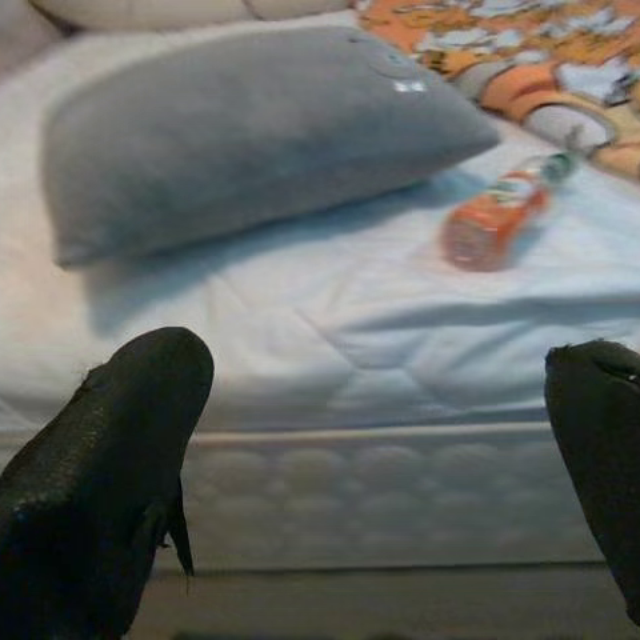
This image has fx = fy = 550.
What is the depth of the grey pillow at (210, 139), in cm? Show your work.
True size ≈ 36.0 cm
Edge pixels: (44, 183), (440, 80)
Size in the image = √((440 − 44)² + (183 − 80)²) = 409 px
Depth = focal length × true size ÷ size in the image = 550 × 36.0 ÷ 409 = 48.4 cm
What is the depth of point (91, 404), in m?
0.073
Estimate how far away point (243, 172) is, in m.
0.462
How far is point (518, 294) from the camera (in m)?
0.446
